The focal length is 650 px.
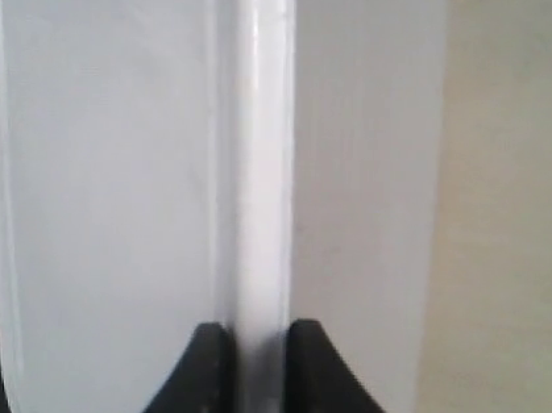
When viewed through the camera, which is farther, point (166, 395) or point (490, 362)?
point (490, 362)

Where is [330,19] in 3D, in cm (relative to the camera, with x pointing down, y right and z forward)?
(-5.2, 1.5, 18.0)

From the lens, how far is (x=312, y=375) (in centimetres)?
9.6

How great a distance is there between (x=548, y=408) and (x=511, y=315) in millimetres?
20

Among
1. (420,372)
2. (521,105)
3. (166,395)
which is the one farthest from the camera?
(420,372)

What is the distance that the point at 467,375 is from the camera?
0.156m

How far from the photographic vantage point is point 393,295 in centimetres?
17.1

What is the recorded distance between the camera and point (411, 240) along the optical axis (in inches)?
6.50

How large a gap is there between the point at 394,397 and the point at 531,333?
4.5 centimetres

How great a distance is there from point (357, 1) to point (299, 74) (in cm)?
2.8

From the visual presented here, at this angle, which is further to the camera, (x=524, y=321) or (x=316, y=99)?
(x=316, y=99)

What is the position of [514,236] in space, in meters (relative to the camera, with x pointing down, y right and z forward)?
(0.006, 0.052, 0.144)

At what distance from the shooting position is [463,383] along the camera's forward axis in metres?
0.157

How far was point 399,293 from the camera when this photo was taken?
0.556 ft

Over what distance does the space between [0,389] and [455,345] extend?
0.270 meters

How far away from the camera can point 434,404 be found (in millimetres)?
164

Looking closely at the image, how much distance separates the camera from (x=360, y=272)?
17.9 centimetres

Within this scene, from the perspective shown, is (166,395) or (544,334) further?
(544,334)

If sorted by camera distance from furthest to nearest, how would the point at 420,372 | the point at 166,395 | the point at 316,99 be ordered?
the point at 316,99 → the point at 420,372 → the point at 166,395

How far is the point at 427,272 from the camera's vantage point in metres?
0.162

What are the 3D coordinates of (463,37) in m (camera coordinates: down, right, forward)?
(-0.039, 0.043, 0.150)
